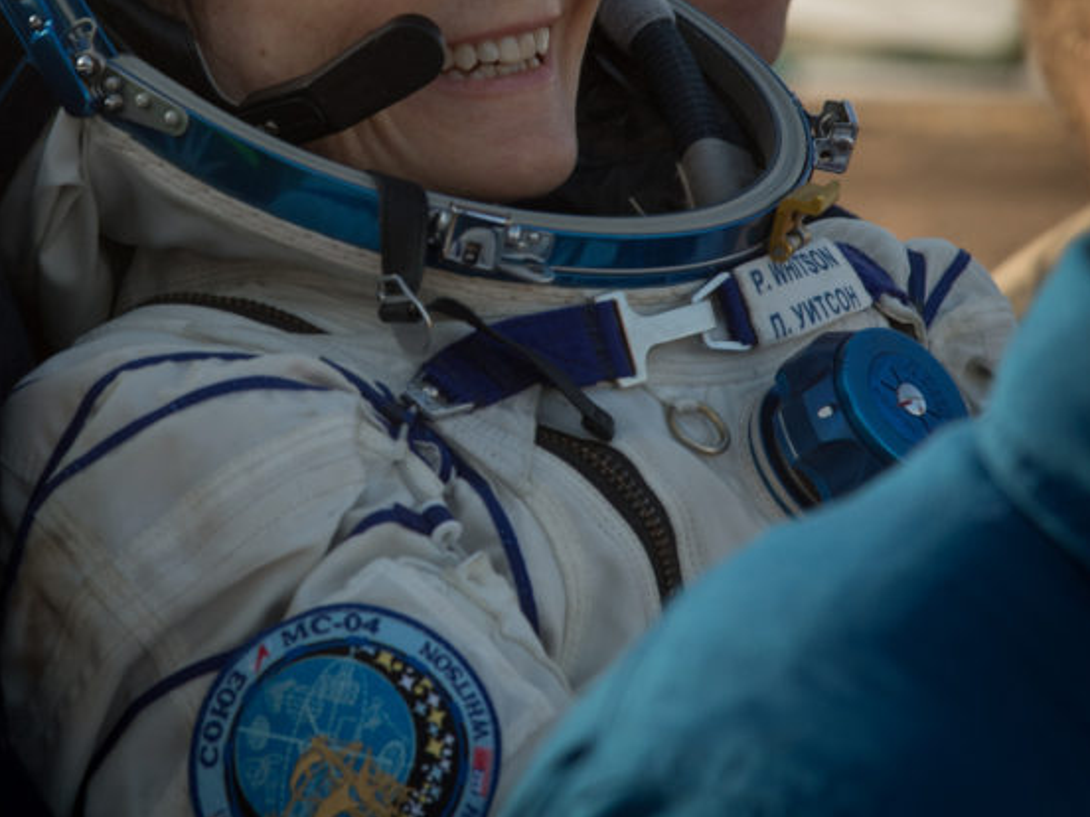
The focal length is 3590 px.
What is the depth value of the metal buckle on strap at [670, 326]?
Maybe 1165 mm.
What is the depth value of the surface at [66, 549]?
Maybe 1046 mm.
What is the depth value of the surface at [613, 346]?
Maybe 1149 mm.
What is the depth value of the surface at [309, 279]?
Maybe 1147 mm.
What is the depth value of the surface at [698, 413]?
Maybe 1150 mm.
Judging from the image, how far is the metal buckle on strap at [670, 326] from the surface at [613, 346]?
Close to 25 mm.
